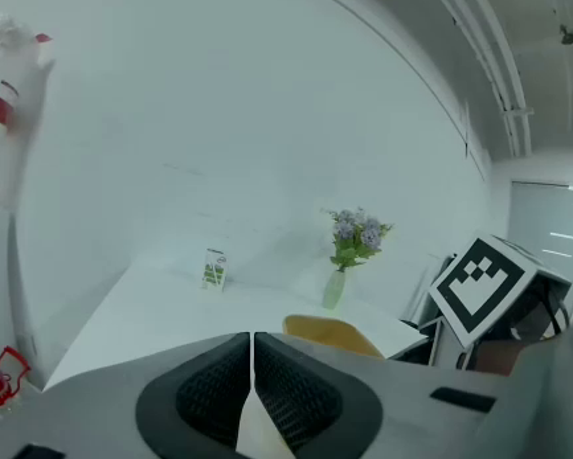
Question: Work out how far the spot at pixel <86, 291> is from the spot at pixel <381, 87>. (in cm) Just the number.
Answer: 150.4

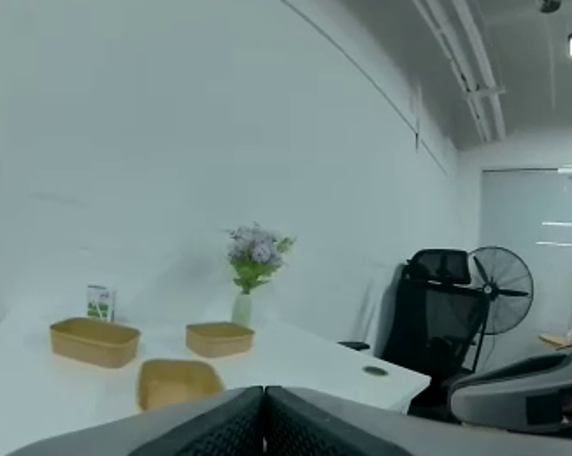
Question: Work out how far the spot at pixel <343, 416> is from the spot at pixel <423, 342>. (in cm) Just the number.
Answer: 154.6

